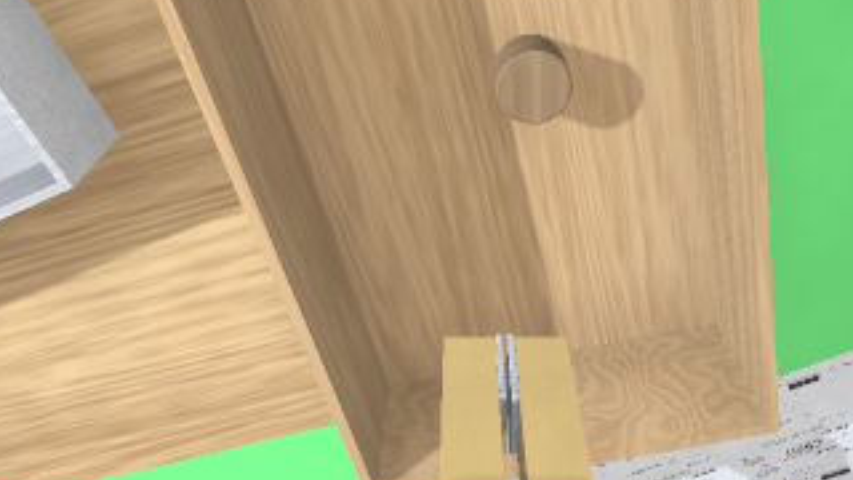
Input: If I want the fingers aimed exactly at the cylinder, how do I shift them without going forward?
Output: Right by 0.015 m; up by 0.024 m.
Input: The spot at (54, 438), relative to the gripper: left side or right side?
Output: Left.
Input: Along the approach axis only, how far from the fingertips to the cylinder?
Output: 0.132 m.
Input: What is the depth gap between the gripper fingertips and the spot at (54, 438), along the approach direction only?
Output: 0.154 m.
